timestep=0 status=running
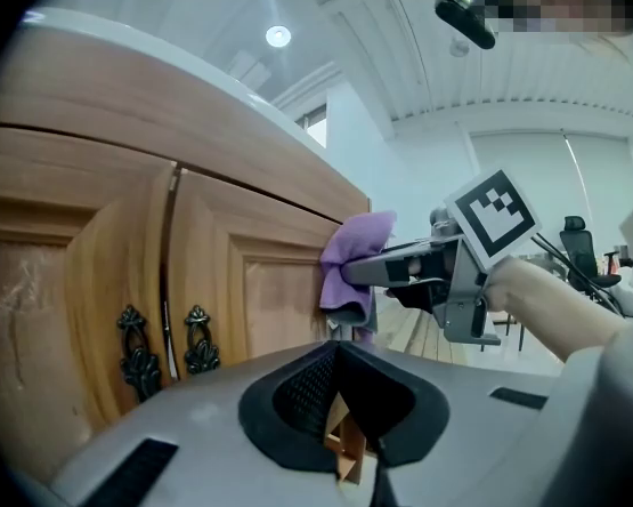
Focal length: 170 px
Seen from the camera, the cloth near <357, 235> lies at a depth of 0.178 meters.
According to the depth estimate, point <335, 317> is 0.178 meters from the camera.
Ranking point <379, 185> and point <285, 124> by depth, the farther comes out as point <379, 185>.
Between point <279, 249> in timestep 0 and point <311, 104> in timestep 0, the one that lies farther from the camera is point <311, 104> in timestep 0.
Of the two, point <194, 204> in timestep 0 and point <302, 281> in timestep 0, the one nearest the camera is point <194, 204> in timestep 0.
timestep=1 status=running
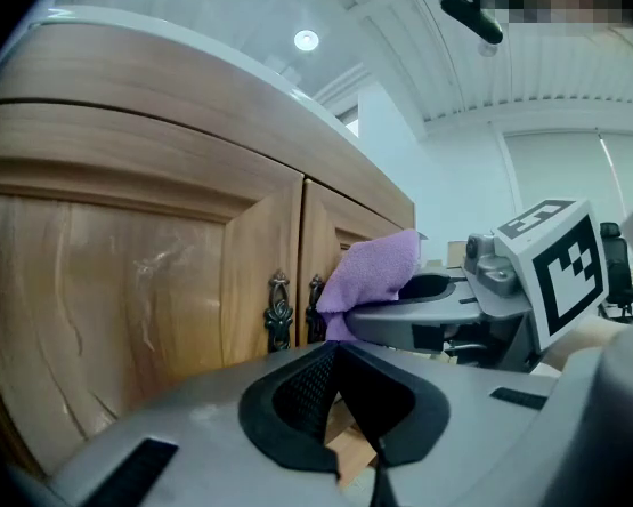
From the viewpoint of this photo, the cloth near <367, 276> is 0.121 meters away.
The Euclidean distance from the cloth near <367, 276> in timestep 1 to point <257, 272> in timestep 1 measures 0.076 meters.
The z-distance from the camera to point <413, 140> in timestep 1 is 2.164 meters.
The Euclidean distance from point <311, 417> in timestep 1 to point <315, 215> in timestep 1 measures 0.140 meters.
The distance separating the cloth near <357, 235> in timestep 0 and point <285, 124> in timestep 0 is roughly 0.137 meters.
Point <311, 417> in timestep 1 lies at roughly 0.073 meters from the camera.
